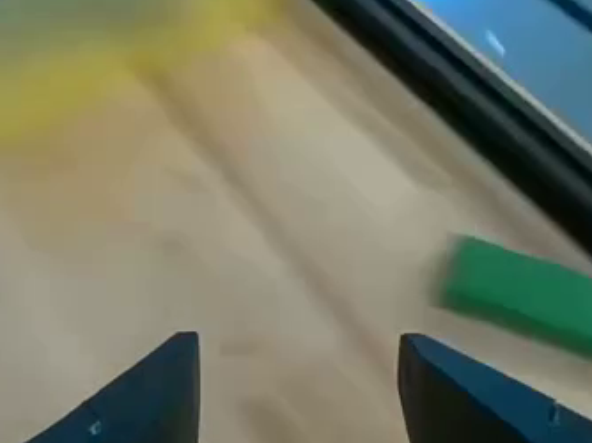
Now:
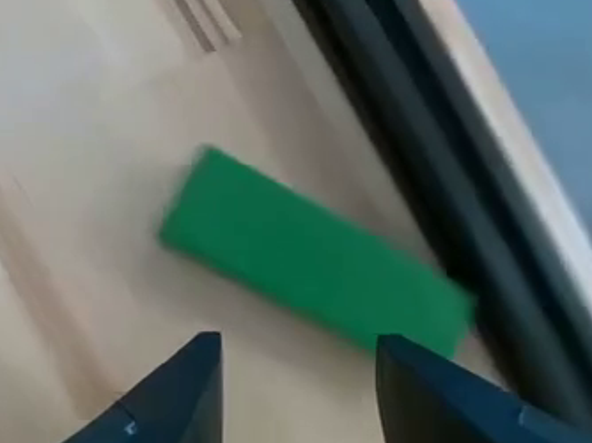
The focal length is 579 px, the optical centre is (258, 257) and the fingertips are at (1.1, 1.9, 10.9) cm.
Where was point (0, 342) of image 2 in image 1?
[353, 380]
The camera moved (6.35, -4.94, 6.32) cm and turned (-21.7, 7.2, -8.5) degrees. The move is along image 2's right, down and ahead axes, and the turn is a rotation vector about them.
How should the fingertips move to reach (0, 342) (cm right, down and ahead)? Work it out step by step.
In image 1: (353, 380)
Lens distortion: small
With the camera's turn undone = (353, 380) rotated by (21.7, -7.2, 8.5) degrees = (276, 165)
Parallax in x = 276 - 0 = 276 px
Pixels from centre = 276 - 258 = 18 px
Depth = (focal length × move right - pixels from centre × move ahead) / parallax = (579 × 6.35 - 18 × 6.32) / 276 = (3676.65 - 113.76) / 276 = 3562.89 / 276 = 12.9 cm
Right of the camera = (x - centre x) × depth / focal length = (0 - 258) × 12.9 / 579 = -5.7 cm
Down from the camera = (y - centre y) × depth / focal length = (342 - 257) × 12.9 / 579 = 1.9 cm
From the fingertips = (right, down, depth) - fingertips = (-5.7, 1.9, 12.9) - (1.1, 1.9, 10.9) = (-6.8, 0.0, 2.0) cm
Between the fingers? no
